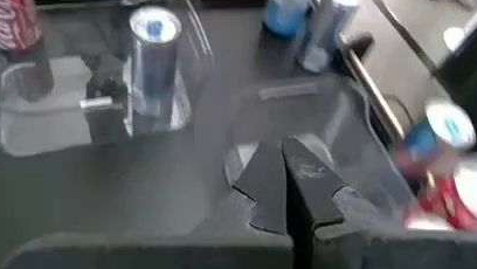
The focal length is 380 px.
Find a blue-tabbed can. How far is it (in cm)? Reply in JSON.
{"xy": [153, 21], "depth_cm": 40.3}
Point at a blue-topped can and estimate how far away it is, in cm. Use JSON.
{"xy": [439, 137], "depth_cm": 39.0}
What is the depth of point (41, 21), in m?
0.465
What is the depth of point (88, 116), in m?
0.438
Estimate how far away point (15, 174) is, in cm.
40.8
